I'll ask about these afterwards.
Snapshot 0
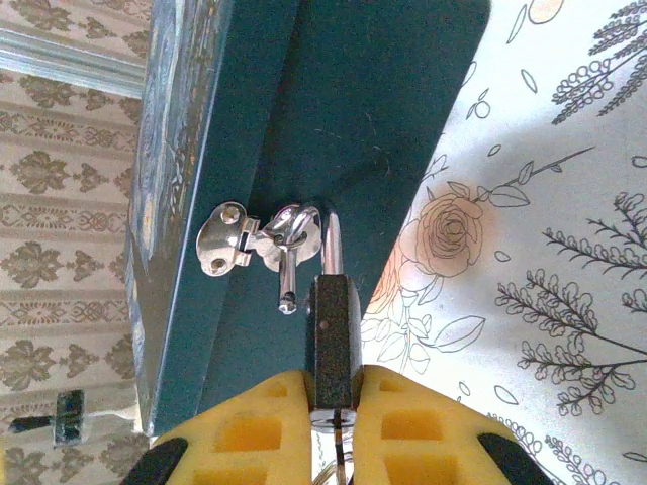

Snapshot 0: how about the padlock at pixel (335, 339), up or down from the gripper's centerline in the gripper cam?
Up.
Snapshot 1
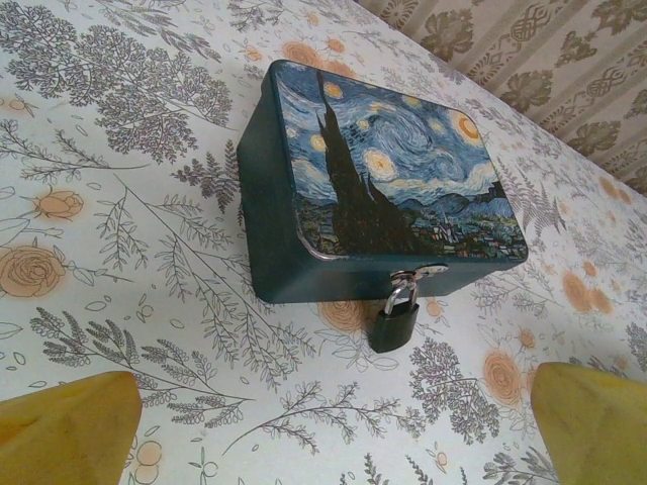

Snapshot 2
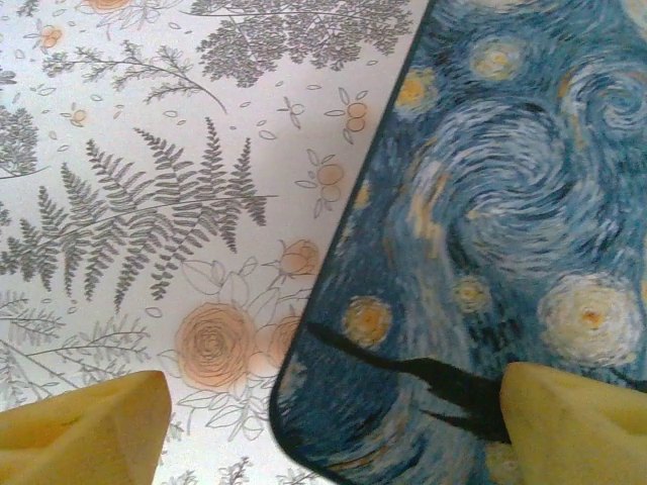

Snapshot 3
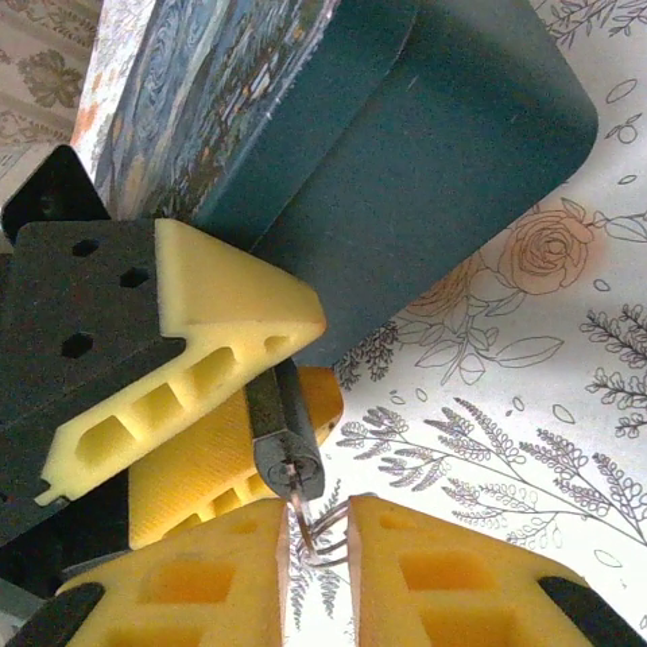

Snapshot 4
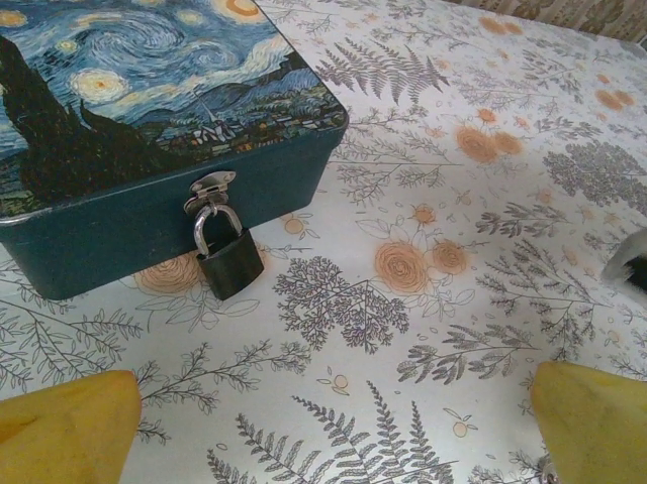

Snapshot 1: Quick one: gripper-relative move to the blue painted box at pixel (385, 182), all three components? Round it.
Right: 1 inch / up: 0 inches / forward: 6 inches.
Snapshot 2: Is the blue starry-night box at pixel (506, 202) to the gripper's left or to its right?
Right.
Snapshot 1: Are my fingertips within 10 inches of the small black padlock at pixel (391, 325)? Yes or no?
Yes.
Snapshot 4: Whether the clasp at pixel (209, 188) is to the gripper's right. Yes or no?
No.
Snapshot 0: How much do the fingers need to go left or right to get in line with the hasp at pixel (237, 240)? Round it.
Left: 1 inch.
